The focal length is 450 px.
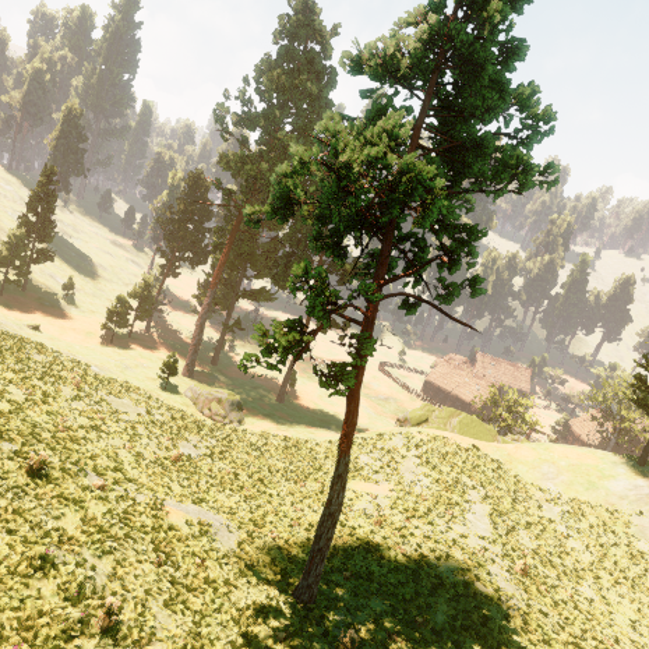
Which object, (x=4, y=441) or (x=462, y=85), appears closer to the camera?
(x=462, y=85)

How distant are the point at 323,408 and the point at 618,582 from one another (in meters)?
38.5

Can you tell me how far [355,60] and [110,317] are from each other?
47.2 meters

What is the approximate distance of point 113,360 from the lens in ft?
143

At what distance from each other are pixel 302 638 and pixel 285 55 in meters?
47.6

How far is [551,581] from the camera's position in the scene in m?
24.3

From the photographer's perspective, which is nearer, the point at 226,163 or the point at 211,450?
the point at 211,450

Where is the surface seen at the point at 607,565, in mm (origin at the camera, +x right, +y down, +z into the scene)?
(16104, 13755, 28205)

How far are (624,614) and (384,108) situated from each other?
86.1ft

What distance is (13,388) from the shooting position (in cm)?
2014

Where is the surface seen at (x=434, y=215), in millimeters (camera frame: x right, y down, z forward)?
(2910, -2981, 12182)

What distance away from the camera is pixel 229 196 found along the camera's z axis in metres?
49.0

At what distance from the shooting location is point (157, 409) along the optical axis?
1313 inches

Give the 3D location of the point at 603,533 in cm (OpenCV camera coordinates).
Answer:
(1761, 1322, 3115)

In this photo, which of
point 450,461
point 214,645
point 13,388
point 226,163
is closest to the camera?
point 214,645

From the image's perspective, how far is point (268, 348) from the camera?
13.7 meters

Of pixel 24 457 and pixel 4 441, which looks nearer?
pixel 24 457

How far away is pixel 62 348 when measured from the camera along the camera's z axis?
43.0 metres

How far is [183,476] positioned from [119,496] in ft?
22.7

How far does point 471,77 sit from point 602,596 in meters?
25.9

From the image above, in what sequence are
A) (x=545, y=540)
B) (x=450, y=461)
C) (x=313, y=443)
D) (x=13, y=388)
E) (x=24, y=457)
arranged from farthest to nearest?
1. (x=313, y=443)
2. (x=450, y=461)
3. (x=545, y=540)
4. (x=13, y=388)
5. (x=24, y=457)

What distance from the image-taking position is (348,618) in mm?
16177

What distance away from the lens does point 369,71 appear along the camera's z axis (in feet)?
49.6
